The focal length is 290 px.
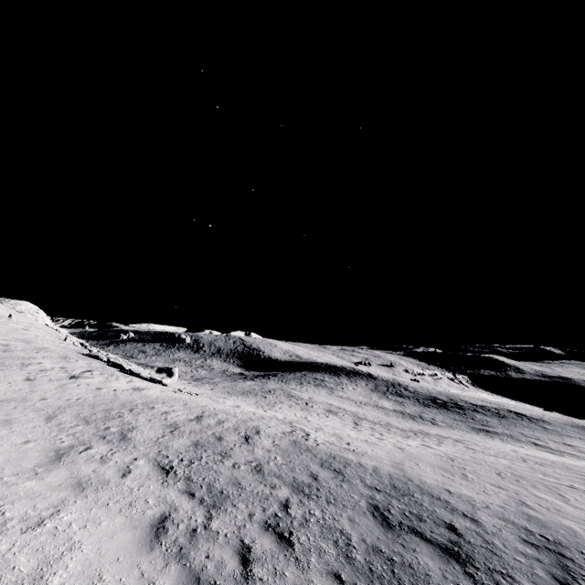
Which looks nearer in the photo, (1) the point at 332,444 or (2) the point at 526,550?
(2) the point at 526,550

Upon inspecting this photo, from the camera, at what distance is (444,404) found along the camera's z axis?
188 ft

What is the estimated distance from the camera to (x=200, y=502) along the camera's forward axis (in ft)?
25.2

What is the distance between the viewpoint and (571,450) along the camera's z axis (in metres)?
35.8

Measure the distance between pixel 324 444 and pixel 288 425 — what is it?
388cm

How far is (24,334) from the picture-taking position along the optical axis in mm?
23406

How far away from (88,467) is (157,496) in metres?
2.26

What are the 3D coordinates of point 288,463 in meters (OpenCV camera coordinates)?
(-0.15, 6.23, 10.64)

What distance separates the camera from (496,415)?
5097 centimetres

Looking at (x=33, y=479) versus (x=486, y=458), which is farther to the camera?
(x=486, y=458)

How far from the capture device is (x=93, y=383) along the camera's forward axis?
15133 mm

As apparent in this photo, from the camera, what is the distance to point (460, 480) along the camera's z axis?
1161cm

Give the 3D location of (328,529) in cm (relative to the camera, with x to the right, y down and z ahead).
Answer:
(91, 599, 739)

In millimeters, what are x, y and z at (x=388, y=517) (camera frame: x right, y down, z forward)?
(2676, 6313, 8195)

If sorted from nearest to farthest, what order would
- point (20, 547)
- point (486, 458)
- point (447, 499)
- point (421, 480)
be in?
point (20, 547)
point (447, 499)
point (421, 480)
point (486, 458)

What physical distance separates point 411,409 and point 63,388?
52707 mm

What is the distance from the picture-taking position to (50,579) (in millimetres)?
4910

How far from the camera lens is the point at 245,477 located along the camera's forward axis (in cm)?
916

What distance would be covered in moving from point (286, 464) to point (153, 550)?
539cm

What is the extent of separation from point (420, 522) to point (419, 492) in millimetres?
1781

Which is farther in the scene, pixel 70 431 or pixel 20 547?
pixel 70 431

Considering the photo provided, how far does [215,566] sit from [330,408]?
115 ft

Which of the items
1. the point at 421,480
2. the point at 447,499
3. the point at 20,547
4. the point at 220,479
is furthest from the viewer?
the point at 421,480
